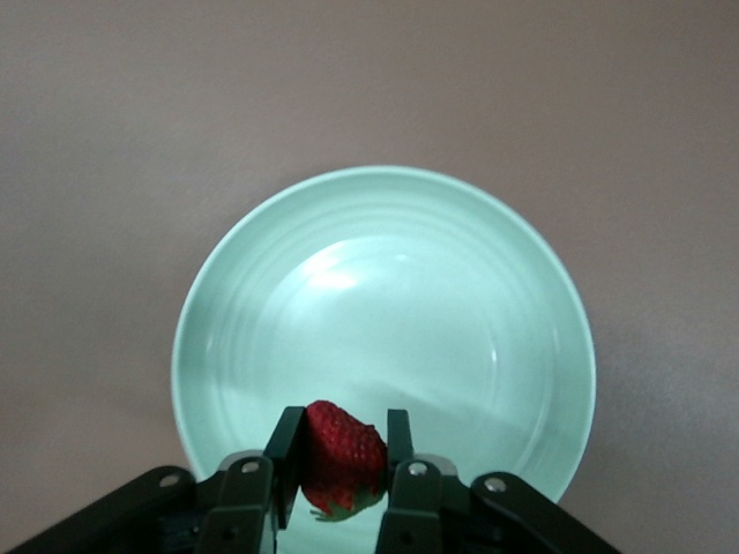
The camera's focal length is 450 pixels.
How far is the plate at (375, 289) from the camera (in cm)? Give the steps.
True size ~ 19.1 cm
Edges: (181, 315), (591, 340)
Size in pixels = sqrt((591 - 181)**2 + (340 - 315)**2) = 411 px
Depth = focal length * true size / size in pixels = 450 * 19.1 / 411 = 20.9 cm
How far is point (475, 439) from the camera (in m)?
0.225
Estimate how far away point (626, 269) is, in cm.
22.6
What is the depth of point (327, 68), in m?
0.233
